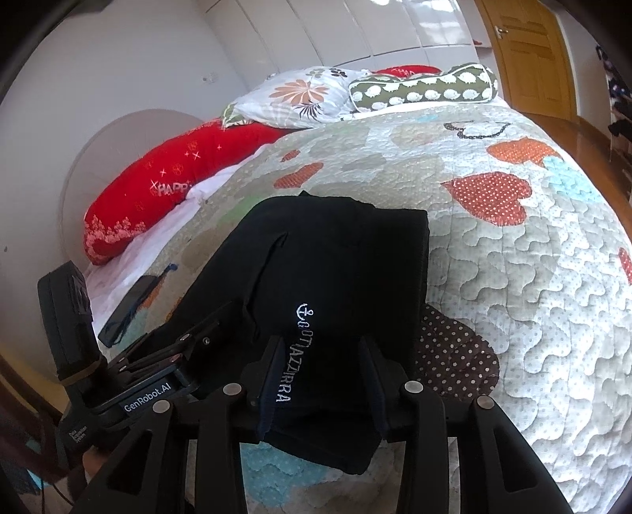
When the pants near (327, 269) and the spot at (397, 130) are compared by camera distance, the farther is the spot at (397, 130).
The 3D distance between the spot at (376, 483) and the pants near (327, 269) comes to 13 cm.
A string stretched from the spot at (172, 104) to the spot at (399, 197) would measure 202 cm.
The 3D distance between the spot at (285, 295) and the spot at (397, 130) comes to 39 cm.
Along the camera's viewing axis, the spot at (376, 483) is 9 cm out.
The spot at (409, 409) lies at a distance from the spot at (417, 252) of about 10 cm.
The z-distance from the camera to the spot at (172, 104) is 125 cm.
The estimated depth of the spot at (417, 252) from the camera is 14 cm.
